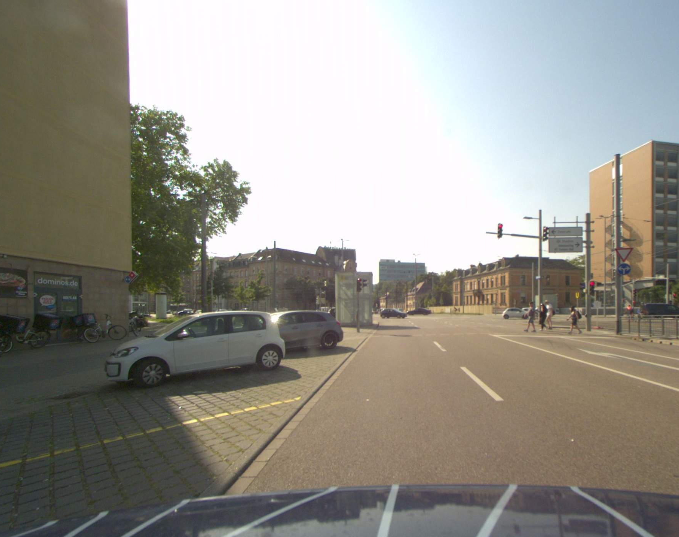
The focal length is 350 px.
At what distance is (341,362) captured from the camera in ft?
32.7

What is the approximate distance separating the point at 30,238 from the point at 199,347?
10.7 m

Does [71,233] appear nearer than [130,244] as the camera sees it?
Yes

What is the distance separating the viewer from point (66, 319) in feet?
52.8

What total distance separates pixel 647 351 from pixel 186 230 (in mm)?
35589

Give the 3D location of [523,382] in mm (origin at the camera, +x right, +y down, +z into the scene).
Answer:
(3784, 2319, 6390)

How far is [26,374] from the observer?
10.0 metres

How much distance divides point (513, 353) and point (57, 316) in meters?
17.3

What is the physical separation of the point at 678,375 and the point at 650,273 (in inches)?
3409

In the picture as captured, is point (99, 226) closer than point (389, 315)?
Yes

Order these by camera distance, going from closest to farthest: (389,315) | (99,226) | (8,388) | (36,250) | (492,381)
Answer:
(492,381), (8,388), (36,250), (99,226), (389,315)

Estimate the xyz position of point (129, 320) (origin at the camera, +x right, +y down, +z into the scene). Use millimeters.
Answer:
(-10276, 2772, 19474)

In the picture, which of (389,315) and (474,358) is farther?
(389,315)

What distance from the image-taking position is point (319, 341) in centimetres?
1228

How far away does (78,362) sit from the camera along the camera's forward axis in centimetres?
1189

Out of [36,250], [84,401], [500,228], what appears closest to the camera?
[84,401]

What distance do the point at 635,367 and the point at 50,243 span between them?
20145 mm

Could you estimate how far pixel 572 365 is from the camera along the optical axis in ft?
25.4

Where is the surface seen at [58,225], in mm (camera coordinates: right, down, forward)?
(-10670, -1525, 15978)

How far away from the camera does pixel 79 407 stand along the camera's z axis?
6748 mm

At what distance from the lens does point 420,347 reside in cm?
1283

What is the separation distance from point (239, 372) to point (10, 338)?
873 centimetres

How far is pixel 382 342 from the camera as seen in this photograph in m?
15.4
